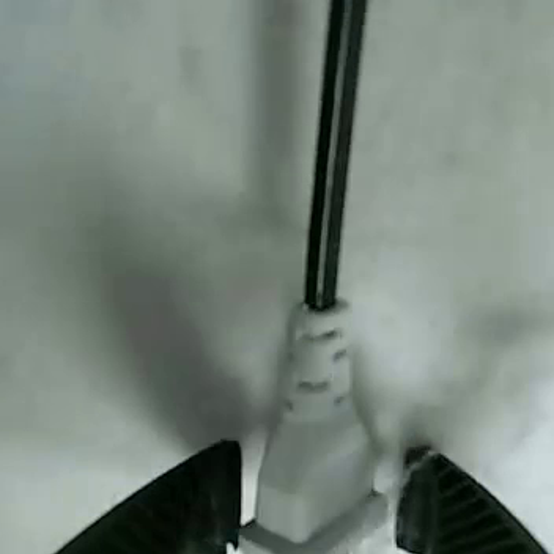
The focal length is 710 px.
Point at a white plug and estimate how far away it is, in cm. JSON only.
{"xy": [320, 507], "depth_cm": 11.4}
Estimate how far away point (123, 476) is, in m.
0.128
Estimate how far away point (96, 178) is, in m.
0.105
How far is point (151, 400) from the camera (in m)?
0.121
